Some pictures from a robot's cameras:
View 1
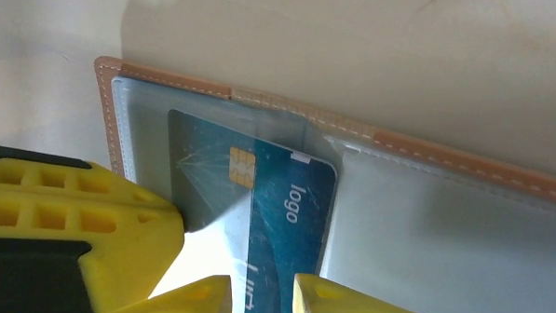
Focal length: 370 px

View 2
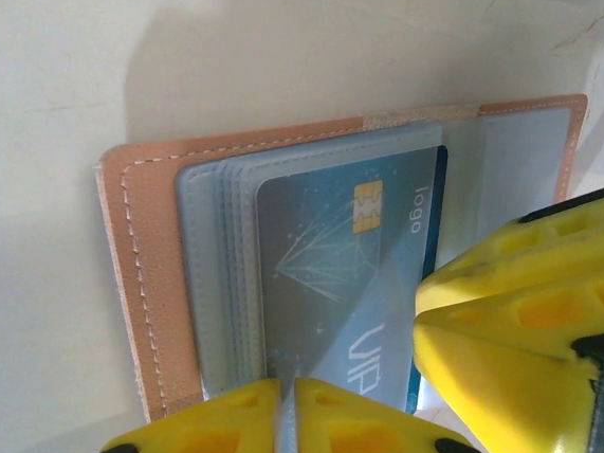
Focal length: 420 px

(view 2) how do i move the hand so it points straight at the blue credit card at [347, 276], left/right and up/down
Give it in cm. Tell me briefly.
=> 1.4cm right and 2.5cm up should do it.
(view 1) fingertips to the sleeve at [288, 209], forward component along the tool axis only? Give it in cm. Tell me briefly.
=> 2.0cm forward.
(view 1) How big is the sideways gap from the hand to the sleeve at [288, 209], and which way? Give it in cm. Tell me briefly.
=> I'd say 0.7cm right.
